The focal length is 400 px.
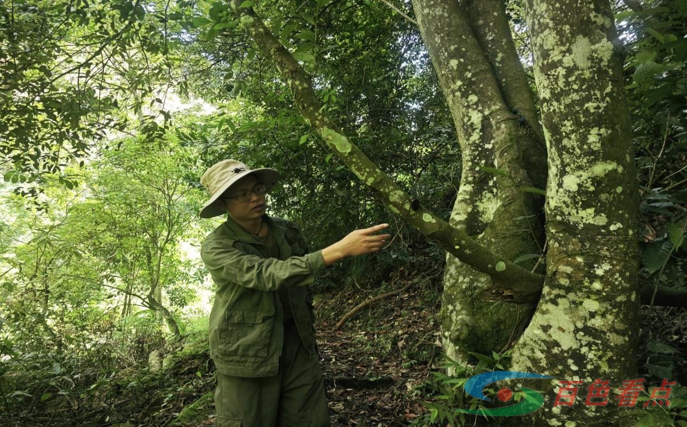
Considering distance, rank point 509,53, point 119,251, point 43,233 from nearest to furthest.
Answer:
point 509,53 < point 43,233 < point 119,251

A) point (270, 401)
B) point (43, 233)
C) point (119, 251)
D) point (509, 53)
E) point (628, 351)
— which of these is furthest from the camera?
point (119, 251)

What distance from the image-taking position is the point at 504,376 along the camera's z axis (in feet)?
7.62

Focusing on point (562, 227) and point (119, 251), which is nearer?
point (562, 227)

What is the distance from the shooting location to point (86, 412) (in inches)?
151

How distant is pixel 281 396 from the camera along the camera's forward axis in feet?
8.91

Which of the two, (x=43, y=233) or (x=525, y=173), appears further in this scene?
(x=43, y=233)

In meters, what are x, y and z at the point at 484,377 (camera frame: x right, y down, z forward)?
(0.83, 0.96, 2.36)

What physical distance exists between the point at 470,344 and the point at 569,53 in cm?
181

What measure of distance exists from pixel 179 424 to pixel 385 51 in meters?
4.99

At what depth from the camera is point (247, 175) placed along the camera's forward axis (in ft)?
8.68

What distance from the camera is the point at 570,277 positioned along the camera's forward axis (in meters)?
2.12

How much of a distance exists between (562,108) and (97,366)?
5677 mm

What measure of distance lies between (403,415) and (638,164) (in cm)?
263

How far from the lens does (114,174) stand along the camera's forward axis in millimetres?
9070

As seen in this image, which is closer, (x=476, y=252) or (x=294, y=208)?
(x=476, y=252)

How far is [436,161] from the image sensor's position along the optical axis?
554 centimetres

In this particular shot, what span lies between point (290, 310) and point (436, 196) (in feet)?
10.2

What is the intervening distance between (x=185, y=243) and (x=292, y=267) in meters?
14.1

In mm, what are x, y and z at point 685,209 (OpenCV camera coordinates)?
(1871, -24, 2205)

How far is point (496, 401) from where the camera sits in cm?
230

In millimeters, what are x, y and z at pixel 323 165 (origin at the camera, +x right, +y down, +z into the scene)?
(-273, -642, 5402)

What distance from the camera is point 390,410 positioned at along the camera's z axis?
3.28 meters
